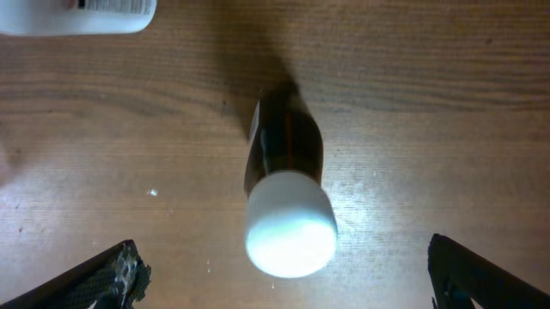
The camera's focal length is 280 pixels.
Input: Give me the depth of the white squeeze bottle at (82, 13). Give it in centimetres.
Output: 9.1 centimetres
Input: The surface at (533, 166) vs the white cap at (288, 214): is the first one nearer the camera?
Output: No
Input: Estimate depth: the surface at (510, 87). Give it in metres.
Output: 0.182 metres
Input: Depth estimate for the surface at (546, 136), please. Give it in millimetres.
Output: 198 millimetres
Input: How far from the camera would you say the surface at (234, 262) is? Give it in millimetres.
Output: 238 millimetres
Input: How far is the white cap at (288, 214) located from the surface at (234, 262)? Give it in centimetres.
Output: 18.0 centimetres
